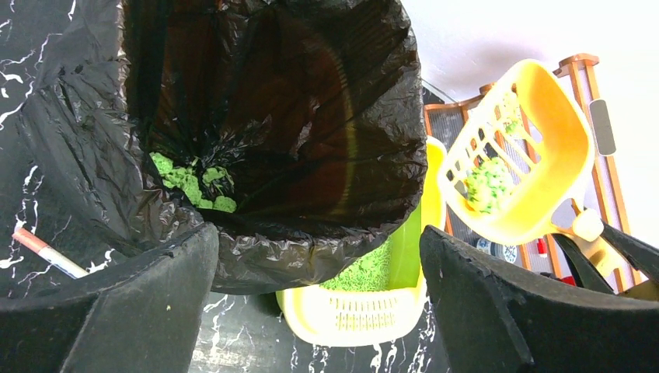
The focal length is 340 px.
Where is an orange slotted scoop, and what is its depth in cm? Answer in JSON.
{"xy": [550, 180], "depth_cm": 24.8}
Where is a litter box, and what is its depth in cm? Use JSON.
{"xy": [335, 318], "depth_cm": 47.5}
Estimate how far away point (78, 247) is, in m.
0.39
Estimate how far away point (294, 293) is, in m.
0.45
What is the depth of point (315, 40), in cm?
36.1
